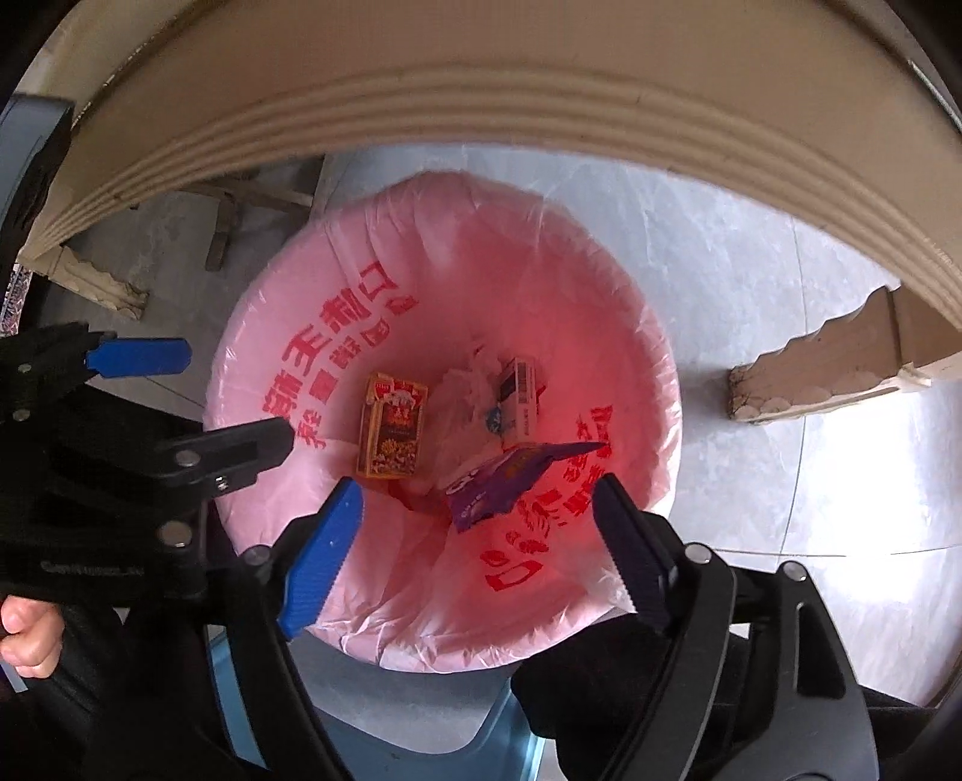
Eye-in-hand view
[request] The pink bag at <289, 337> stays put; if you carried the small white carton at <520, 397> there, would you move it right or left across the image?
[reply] left
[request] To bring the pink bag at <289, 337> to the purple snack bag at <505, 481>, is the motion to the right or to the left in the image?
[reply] right
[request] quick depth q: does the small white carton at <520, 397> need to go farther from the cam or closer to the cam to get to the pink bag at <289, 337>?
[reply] closer
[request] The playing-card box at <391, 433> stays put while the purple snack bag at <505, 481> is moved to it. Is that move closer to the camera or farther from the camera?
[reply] farther
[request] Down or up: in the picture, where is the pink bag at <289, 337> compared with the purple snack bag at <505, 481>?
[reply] up
